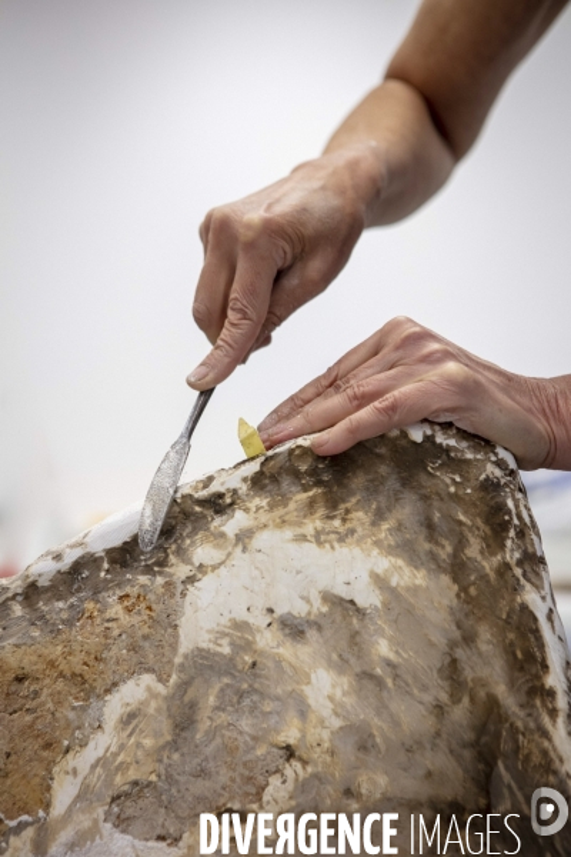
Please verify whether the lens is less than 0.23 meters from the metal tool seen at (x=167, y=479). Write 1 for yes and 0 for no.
0

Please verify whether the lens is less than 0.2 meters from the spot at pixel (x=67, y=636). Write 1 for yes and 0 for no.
0

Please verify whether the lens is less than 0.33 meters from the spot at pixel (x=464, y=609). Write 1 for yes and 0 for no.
0

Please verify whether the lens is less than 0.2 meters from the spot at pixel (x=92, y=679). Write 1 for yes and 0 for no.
0

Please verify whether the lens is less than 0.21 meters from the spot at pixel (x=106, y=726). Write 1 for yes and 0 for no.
0

